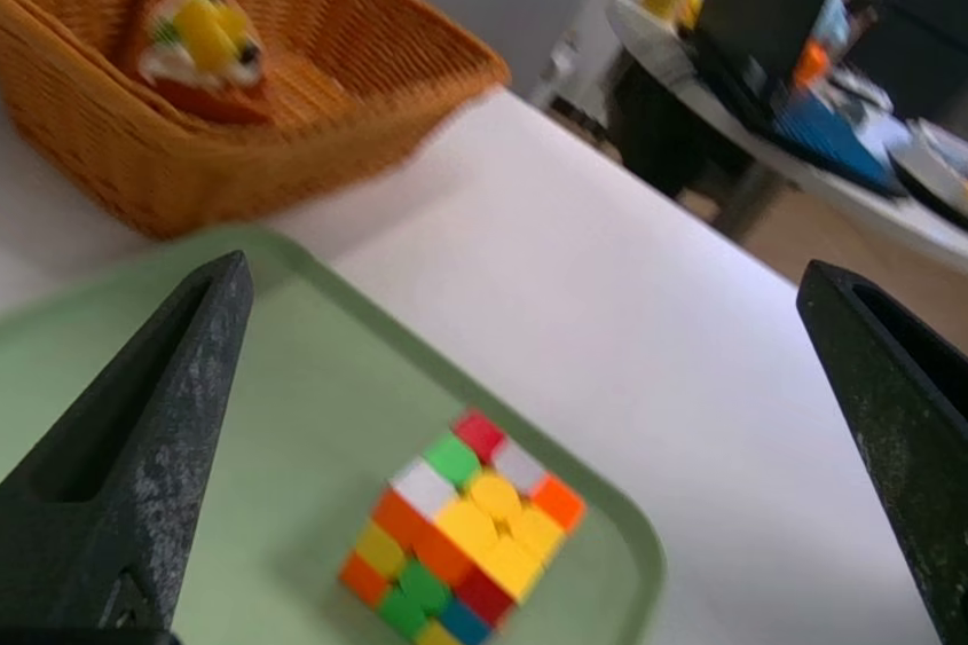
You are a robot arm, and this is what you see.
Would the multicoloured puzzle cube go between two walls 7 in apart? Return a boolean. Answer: True
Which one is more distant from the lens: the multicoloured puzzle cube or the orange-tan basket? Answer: orange-tan basket
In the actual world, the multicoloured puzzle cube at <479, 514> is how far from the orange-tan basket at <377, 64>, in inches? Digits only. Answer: 15.1
